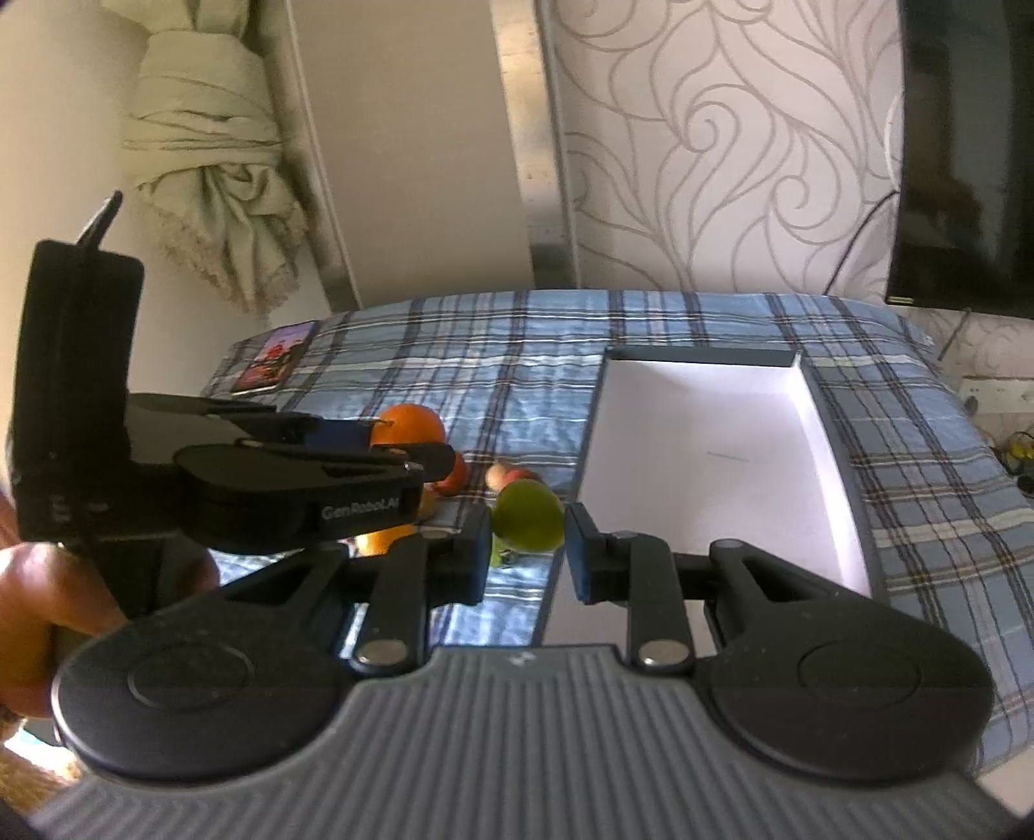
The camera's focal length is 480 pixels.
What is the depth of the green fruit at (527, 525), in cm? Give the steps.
Physical size ≈ 2.3 cm
Opposite edges: (527, 479), (527, 552)
Size in pixels = 552 - 479 = 73 px
Distance from the camera = focal length · physical size / size in pixels = 480 · 2.3 / 73 = 15.1 cm
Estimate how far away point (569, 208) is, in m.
0.611
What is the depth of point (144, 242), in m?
0.483
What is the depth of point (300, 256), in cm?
66.9
